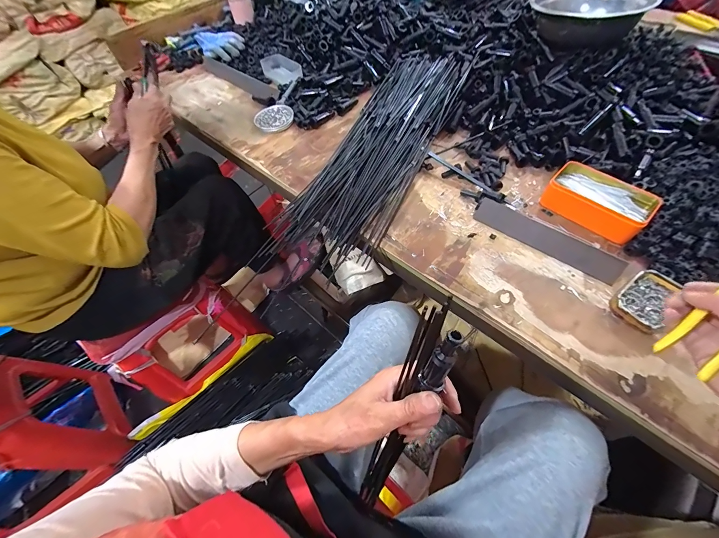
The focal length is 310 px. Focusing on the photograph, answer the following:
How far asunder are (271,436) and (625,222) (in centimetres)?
55.8

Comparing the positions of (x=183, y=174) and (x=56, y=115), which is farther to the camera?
(x=56, y=115)

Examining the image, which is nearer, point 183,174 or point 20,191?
point 20,191

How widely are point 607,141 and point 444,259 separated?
35.1 centimetres

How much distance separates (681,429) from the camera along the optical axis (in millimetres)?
342

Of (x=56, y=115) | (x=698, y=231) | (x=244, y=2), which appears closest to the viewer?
(x=698, y=231)

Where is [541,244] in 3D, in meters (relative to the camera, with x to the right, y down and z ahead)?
(0.285, -0.038, 0.491)

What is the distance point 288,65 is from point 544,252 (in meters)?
0.757

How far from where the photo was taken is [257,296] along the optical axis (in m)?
1.263

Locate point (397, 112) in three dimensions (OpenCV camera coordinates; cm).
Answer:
(7.6, -31.5, 63.0)

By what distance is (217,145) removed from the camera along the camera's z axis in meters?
0.720

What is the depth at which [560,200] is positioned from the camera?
0.508m

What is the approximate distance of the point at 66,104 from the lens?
164.3 centimetres

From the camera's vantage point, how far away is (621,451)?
92.8cm

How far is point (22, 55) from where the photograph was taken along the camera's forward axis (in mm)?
1410

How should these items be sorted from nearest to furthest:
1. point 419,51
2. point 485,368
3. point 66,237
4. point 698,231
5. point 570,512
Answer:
1. point 570,512
2. point 698,231
3. point 66,237
4. point 419,51
5. point 485,368

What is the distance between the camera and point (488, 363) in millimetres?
1086

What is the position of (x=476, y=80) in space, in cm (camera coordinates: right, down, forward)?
(24.6, -39.9, 66.1)

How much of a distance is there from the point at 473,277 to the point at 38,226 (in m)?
0.653

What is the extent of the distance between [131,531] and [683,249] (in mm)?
693

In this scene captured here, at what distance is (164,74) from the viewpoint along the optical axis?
2.815ft

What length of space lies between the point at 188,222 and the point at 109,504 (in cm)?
55.2

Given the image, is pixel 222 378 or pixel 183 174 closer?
pixel 183 174
